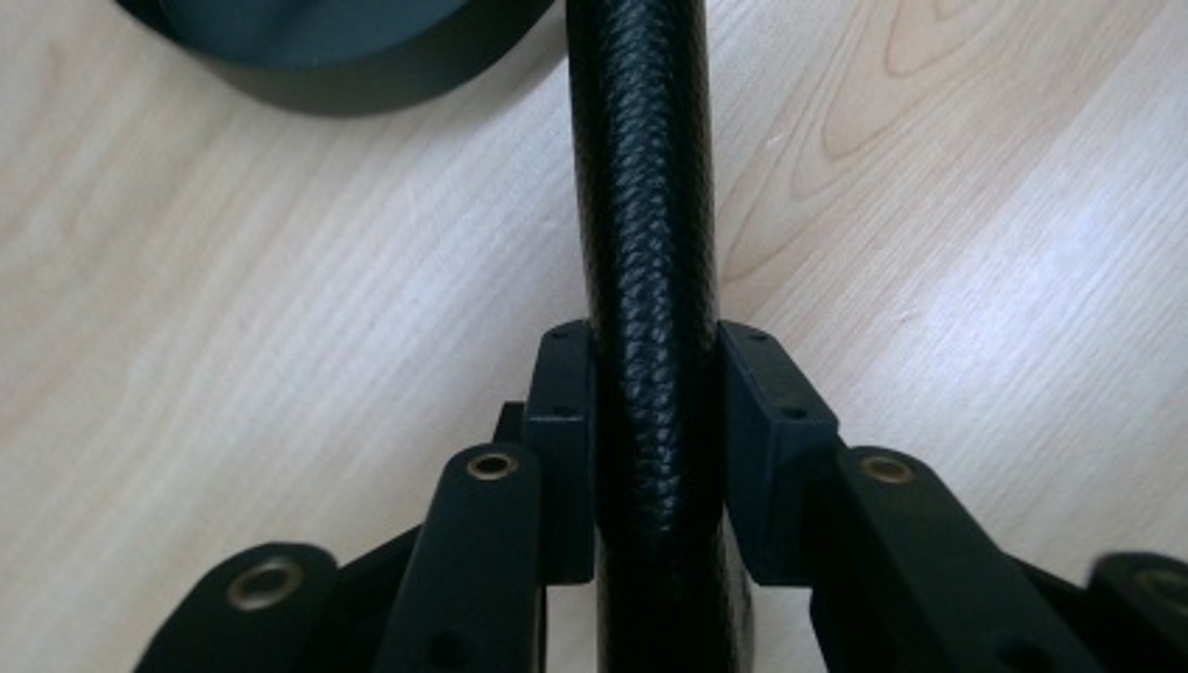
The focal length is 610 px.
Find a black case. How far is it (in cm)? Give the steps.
Location: (648, 211)
Edge pixels: (591, 340), (717, 333)
Size in pixels = √((717 − 591)² + (340 − 333)²) = 126 px
True size ≈ 2.0 cm
Distance from the camera = focal length × true size ÷ size in pixels = 610 × 2.0 ÷ 126 = 9.7 cm
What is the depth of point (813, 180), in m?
0.173
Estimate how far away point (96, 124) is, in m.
0.198
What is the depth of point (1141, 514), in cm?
15.8
